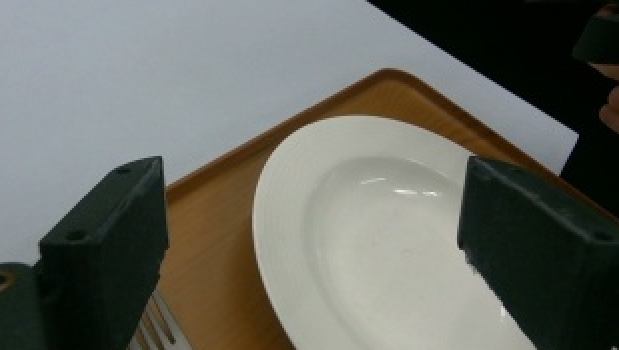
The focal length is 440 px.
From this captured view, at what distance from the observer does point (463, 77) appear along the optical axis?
0.51 meters

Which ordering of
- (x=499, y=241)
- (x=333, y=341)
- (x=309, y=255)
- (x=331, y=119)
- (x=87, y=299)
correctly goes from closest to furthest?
(x=87, y=299) < (x=499, y=241) < (x=333, y=341) < (x=309, y=255) < (x=331, y=119)

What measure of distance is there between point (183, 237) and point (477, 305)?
7.02 inches

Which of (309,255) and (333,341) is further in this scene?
(309,255)

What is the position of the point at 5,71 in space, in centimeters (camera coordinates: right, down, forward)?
(-20.6, -7.0, 27.6)

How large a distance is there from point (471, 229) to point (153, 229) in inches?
2.78

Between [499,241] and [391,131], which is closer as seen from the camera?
[499,241]

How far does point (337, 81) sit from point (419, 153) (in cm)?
13.3

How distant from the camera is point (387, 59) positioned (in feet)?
1.57

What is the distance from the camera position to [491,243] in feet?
0.31

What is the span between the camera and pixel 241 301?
0.23 metres

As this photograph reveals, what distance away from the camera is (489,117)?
0.47 meters

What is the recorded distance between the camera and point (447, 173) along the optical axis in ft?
1.03

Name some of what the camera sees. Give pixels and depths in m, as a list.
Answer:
- wooden tray (215, 243): 0.246 m
- white plate (375, 243): 0.275 m

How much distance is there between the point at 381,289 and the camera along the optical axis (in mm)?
258

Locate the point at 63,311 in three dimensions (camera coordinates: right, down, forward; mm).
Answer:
(-39, 21, 67)

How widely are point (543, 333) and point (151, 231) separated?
0.07m

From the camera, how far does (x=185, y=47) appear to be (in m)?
0.36
